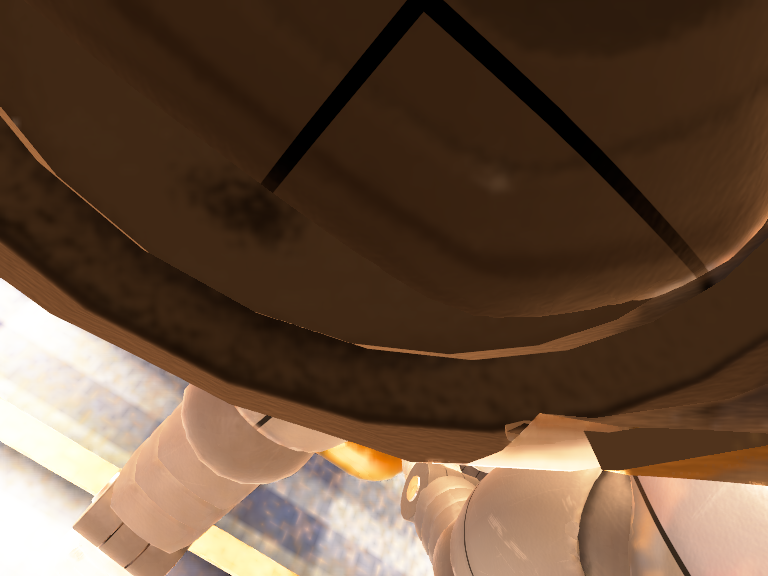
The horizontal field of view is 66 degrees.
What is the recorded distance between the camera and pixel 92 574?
0.104 m

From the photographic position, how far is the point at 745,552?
68 millimetres

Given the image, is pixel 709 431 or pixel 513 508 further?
pixel 513 508

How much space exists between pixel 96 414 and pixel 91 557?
0.095 m

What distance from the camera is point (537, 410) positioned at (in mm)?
28

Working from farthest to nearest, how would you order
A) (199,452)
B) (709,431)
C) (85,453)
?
(85,453) → (199,452) → (709,431)

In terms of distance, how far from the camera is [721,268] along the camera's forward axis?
0.112 feet

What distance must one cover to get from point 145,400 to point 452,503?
11.3 cm

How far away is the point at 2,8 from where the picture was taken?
26 mm

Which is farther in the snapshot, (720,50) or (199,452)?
(199,452)

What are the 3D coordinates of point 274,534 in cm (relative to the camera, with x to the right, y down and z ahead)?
(-3.7, 8.3, 20.0)

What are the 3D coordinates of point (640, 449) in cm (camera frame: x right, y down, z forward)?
(0.8, 0.5, 1.9)

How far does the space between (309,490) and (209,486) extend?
0.440ft

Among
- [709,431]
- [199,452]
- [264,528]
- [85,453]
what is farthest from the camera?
[264,528]

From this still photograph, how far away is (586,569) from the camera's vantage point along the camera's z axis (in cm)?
9.1

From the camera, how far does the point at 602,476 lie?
0.094 meters

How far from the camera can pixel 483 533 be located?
10.5cm

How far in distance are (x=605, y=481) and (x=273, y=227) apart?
81 millimetres

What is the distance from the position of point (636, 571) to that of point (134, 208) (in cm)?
8.0

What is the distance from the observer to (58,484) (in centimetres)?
17.2

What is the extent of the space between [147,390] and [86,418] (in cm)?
2.1

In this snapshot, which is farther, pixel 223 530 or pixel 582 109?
pixel 223 530

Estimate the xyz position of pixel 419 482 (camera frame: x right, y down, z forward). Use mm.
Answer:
(10, 52, 160)
